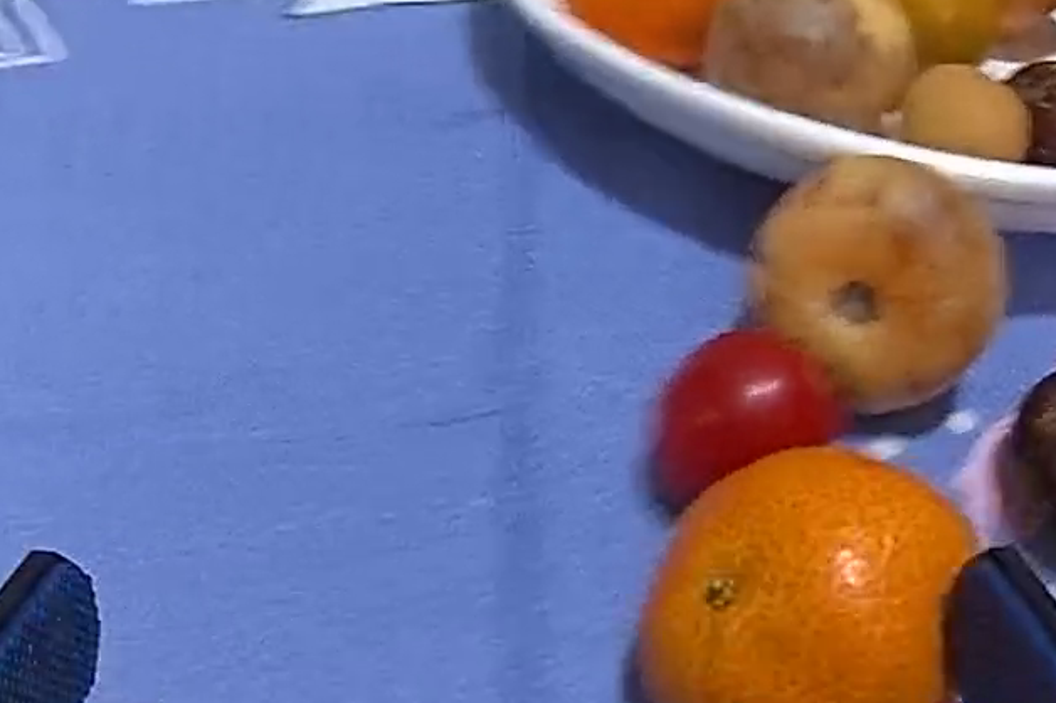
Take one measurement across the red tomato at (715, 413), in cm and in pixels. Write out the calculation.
Real span ≈ 2.9 cm
Edge pixels: (652, 442), (821, 367)
Span in the image = √((821 − 652)² + (442 − 367)²) = 185 px
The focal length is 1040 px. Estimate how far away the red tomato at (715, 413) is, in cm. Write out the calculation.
Depth = focal length × real span / span in the image = 1040 × 2.9 / 185 = 16.3 cm
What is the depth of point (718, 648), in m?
0.117
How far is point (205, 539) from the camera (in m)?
0.170
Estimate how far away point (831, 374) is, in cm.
17.3
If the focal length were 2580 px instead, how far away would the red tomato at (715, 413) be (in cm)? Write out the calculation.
Depth = focal length × real span / span in the image = 2580 × 2.9 / 185 = 40.4 cm
